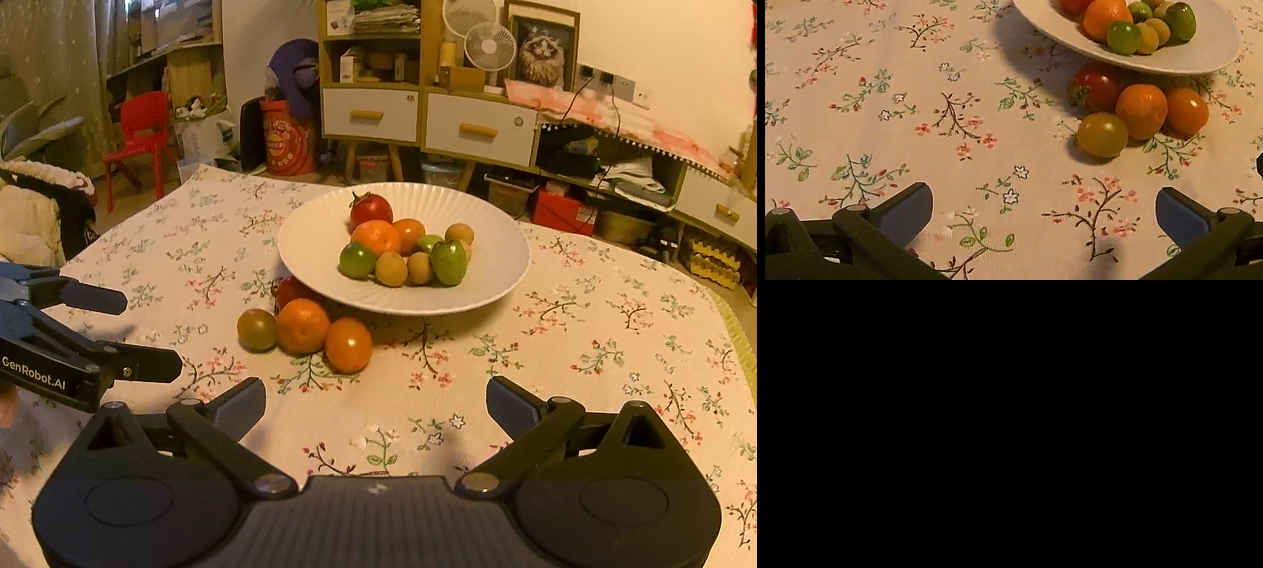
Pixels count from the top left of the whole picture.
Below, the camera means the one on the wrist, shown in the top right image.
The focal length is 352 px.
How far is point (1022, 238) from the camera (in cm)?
17.3
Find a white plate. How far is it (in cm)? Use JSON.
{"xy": [1046, 7], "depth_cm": 30.0}
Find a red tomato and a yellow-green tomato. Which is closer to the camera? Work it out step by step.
Red tomato: at (1095, 89), depth ≈ 22.9 cm
Yellow-green tomato: at (1102, 135), depth ≈ 20.5 cm
Comparison: 20.5 < 22.9
Closer: yellow-green tomato
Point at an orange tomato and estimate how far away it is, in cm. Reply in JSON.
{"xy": [1187, 111], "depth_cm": 22.3}
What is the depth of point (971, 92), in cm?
24.7
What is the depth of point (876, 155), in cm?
19.8
